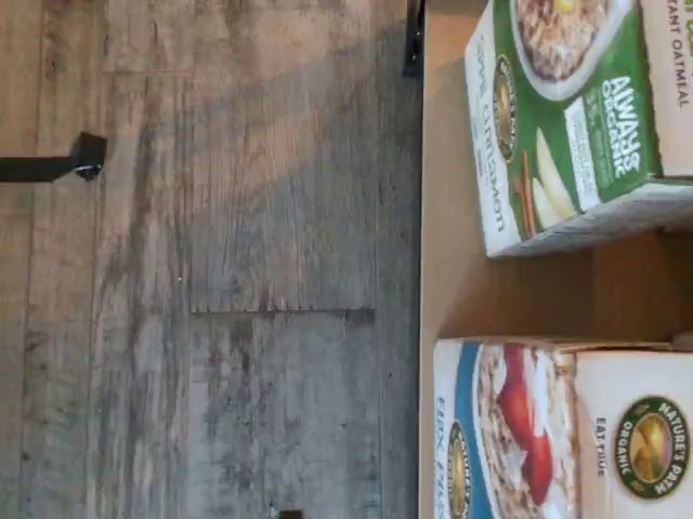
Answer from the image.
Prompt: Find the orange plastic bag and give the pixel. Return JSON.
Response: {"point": null}

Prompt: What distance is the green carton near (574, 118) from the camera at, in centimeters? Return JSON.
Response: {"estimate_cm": 22.9}

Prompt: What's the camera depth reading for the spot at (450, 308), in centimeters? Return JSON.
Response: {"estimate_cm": 38.5}

